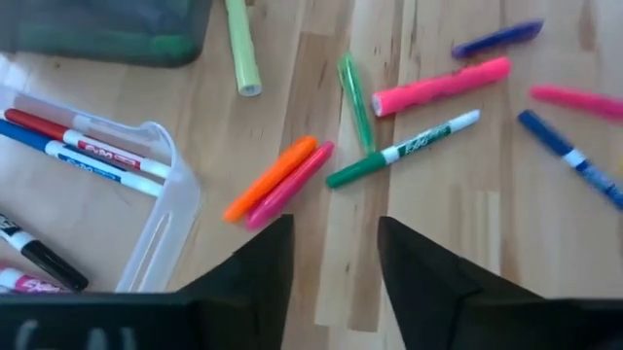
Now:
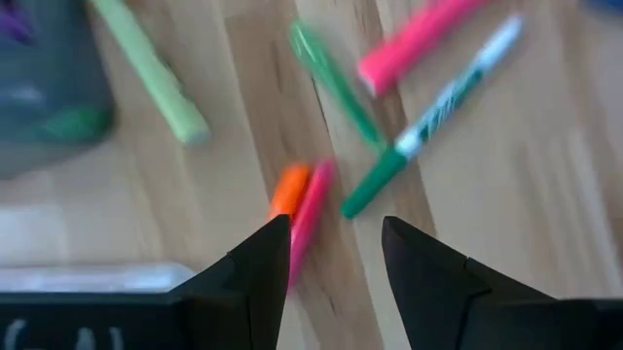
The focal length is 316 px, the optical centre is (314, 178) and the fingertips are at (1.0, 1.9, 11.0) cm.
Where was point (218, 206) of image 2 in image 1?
[240, 143]
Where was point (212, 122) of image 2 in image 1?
[264, 88]
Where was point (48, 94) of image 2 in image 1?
[164, 20]
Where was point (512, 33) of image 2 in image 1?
[473, 118]
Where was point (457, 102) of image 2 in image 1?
[429, 141]
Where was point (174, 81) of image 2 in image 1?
[252, 51]
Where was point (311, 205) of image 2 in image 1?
[307, 169]
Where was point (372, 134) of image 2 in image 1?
[367, 139]
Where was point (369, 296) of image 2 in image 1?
[322, 249]
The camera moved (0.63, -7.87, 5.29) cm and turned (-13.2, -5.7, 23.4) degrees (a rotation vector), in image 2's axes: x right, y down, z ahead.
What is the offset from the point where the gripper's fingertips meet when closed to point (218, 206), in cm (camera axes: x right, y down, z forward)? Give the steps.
Match in image 1: (240, 143)
Lens distortion: small
Corrected for the turn = (240, 143) rotated by (13.2, 5.7, -23.4) degrees = (247, 97)
Parallax in y = 97 - 206 = -109 px
Pixels from centre = 97 - 178 = -81 px
Depth = (focal length · move down - pixels from centre · move ahead) / parallax = (316 · (-7.87) - (-81) · 5.29) / (-109) = (-2486.92 - (-428.49)) / (-109) = -2058.43 / (-109) = 18.9 cm
Right of the camera = (x - centre x) · depth / focal length = (218 - 314) · 18.9 / 316 = -5.7 cm
Down from the camera = (y - centre y) · depth / focal length = (206 - 178) · 18.9 / 316 = 1.7 cm
Offset = (right, down, depth) - fingertips = (-5.7, 1.7, 18.9) - (1.0, 1.9, 11.0) = (-6.7, -0.2, 7.9) cm
If I closed now, would that point be between the fingertips? no
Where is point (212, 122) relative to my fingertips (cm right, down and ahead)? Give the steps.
Match in image 1: (264, 88)
Lens distortion: small
Corrected for the turn = (264, 88) rotated by (13.2, 5.7, -23.4) degrees = (243, 31)
Parallax in y = 31 - 122 = -91 px
Pixels from centre = 31 - 178 = -147 px
Depth = (focal length · move down - pixels from centre · move ahead) / parallax = (316 · (-7.87) - (-147) · 5.29) / (-91) = (-2486.92 - (-777.63)) / (-91) = -1709.29 / (-91) = 18.8 cm
Right of the camera = (x - centre x) · depth / focal length = (212 - 314) · 18.8 / 316 = -6.1 cm
Down from the camera = (y - centre y) · depth / focal length = (122 - 178) · 18.8 / 316 = -3.3 cm
Offset = (right, down, depth) - fingertips = (-6.1, -3.3, 18.8) - (1.0, 1.9, 11.0) = (-7.1, -5.2, 7.8) cm
If I closed now, would that point be between the fingertips? no
